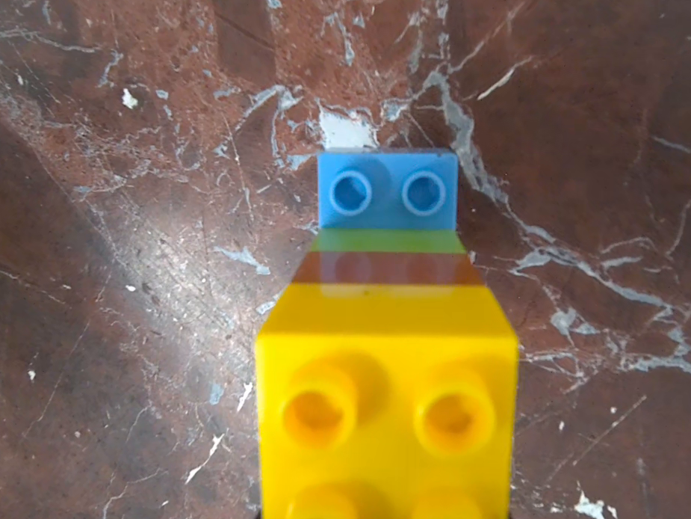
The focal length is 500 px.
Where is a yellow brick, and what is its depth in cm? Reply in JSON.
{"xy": [382, 363], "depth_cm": 6.1}
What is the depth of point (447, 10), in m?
0.161
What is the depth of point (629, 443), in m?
0.181
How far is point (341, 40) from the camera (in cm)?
16.7
